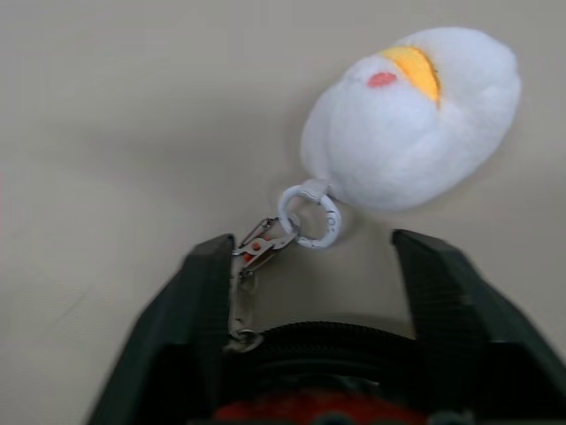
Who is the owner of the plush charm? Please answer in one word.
Unknown
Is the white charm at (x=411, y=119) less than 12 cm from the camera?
yes
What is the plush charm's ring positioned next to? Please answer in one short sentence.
The ring is next to a silver metal clasp.
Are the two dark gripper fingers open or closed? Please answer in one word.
Open
